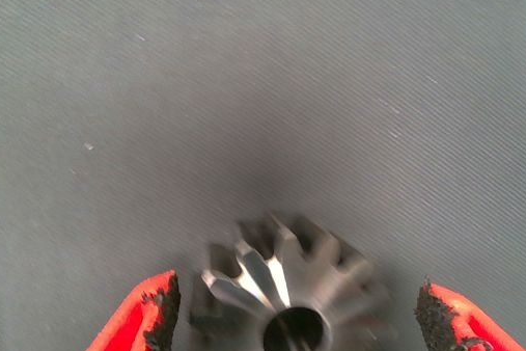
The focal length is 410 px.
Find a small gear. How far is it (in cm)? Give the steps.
Location: (286, 328)
Endpoints: (191, 306), (376, 343)
Size in pixels = √((376 − 191)² + (343 − 306)²) = 189 px
True size ≈ 4.3 cm
Depth = focal length × true size / size in pixels = 410 × 4.3 / 189 = 9.3 cm
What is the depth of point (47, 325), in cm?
11.8
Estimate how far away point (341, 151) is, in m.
0.125
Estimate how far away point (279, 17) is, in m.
0.117
